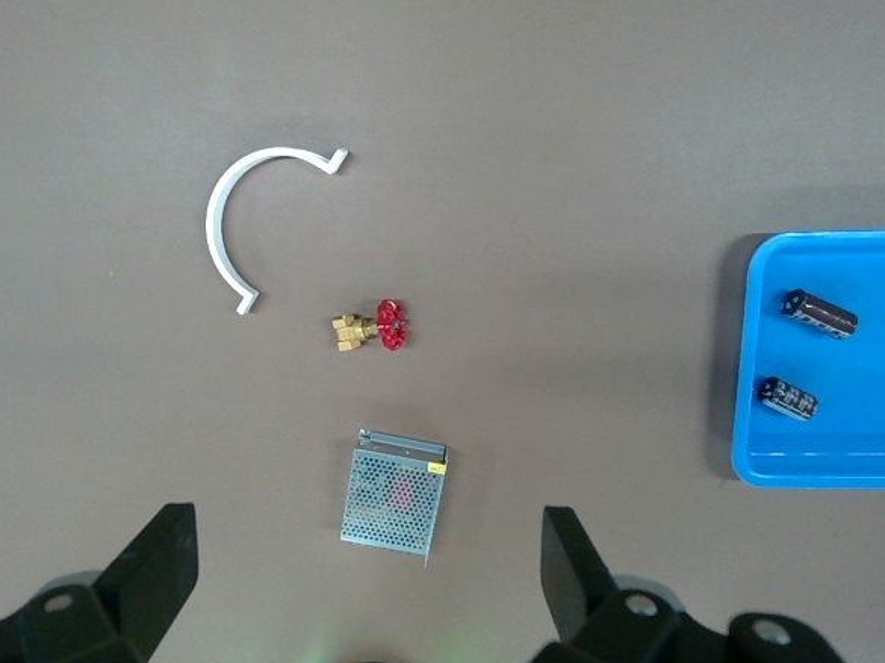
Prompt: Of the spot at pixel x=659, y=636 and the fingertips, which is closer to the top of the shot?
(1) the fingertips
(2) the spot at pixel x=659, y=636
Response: 1

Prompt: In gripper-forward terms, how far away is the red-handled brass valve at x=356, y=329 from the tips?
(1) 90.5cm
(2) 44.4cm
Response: 2

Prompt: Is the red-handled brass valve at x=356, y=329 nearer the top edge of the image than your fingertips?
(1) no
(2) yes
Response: 2

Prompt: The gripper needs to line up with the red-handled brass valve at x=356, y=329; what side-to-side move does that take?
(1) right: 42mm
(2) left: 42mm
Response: 2

